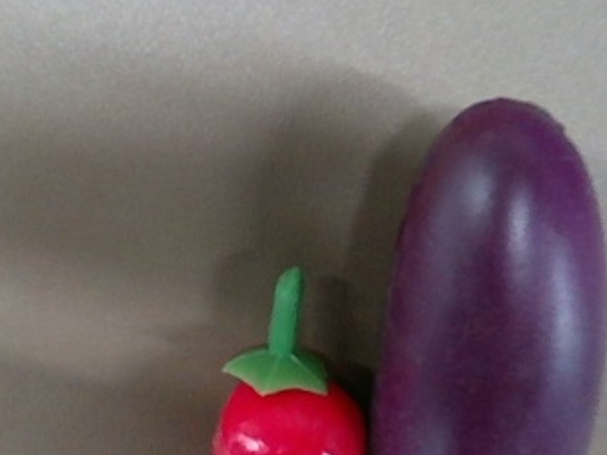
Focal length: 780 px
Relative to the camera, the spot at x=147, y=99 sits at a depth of 6 inches.
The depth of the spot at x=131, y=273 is 6 inches.
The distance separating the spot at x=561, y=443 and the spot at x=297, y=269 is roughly 2 inches.
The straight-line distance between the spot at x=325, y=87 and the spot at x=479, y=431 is 3 inches.
